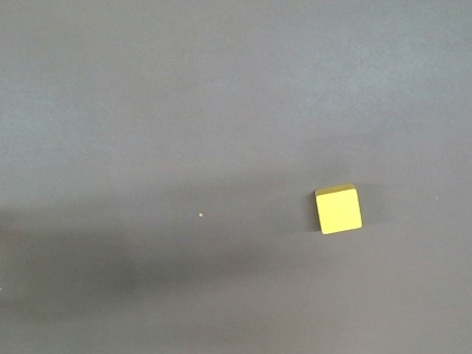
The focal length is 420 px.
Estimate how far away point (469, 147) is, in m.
0.54
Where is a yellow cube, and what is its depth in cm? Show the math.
Position in the image: (338, 200)
Edge pixels: (335, 187), (342, 229)
Size in the image = √((342 - 335)² + (229 - 187)²) = 43 px
Actual size ≈ 5.6 cm
Distance from the camera = focal length · actual size / size in the image = 420 · 5.6 / 43 = 54.7 cm
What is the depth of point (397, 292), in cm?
59.1
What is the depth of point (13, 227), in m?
0.59
